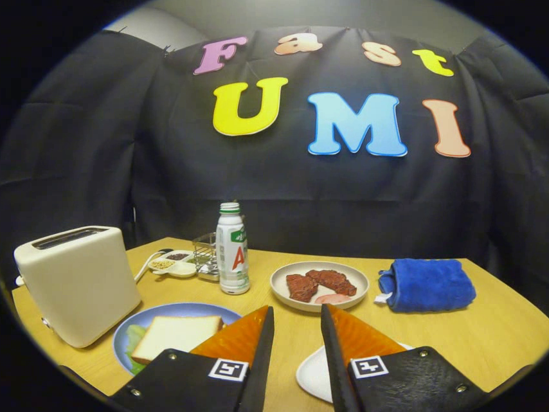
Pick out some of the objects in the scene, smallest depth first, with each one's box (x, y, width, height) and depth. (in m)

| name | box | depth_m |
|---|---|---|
| white plate | [296, 343, 117, 60] | 0.188 |
| blue plate | [113, 303, 129, 70] | 0.224 |
| blue towel | [379, 258, 97, 54] | 0.332 |
| white bottle | [215, 202, 35, 92] | 0.391 |
| brown fried meat | [286, 274, 32, 28] | 0.417 |
| white plate | [271, 261, 98, 52] | 0.457 |
| brown fried meat | [306, 270, 50, 26] | 0.466 |
| metal wire rack | [192, 233, 27, 48] | 0.485 |
| white plate | [148, 250, 49, 28] | 0.494 |
| colorful foam letter | [422, 100, 49, 57] | 0.602 |
| colorful foam letter | [308, 93, 100, 64] | 0.649 |
| colorful foam letter | [213, 77, 75, 59] | 0.744 |

